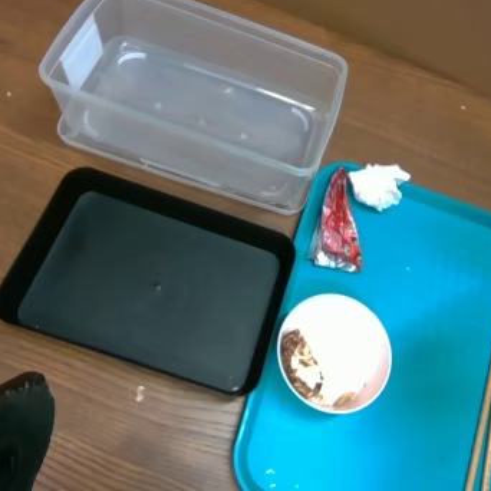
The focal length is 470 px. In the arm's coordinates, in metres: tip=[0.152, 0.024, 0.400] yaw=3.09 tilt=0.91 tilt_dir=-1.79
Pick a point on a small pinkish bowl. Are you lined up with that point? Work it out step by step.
Small pinkish bowl: pixel (335, 313)
Where the gripper would land if it went straight down: (187, 437)
Error right in the image ≈ 0.148 m
Error up in the image ≈ 0.126 m
Image right, in the arm's axes = (cos(yaw), sin(yaw)) = (cos(3.09), sin(3.09)) = (-0.999, 0.052)
Image up, in the arm's axes = (-sin(yaw), cos(yaw)) = (-0.052, -0.999)
Move = error right × image right + error up × image up = 0.148 × (-0.999, 0.052) + 0.126 × (-0.052, -0.999) = (-0.154, -0.118) m
New position = tip + move = (0.152, 0.024) + (-0.154, -0.118) = (-0.002, -0.094) m
Distance to move = √((-0.154)² + (-0.118)²) = 0.194 m
Lined up (within 0.02 m)? 0.194 ≥ 0.02, so no
